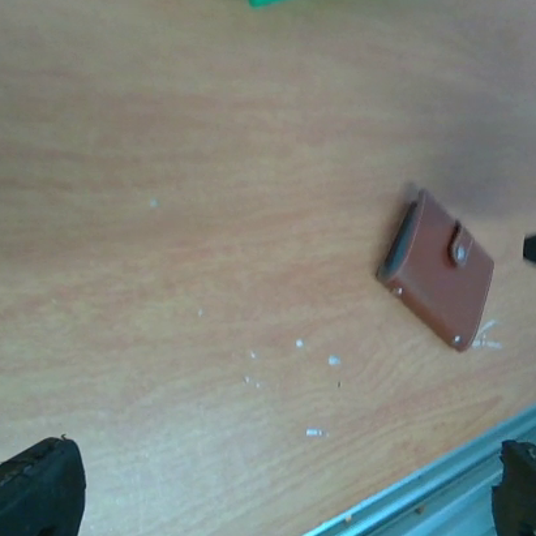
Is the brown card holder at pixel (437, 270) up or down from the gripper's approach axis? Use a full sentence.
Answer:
In the end effector's frame, the vertical direction toward the brown card holder at pixel (437, 270) is down.
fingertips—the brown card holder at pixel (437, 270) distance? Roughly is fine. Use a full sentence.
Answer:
The gap from the gripper tips to the brown card holder is around 29 centimetres.
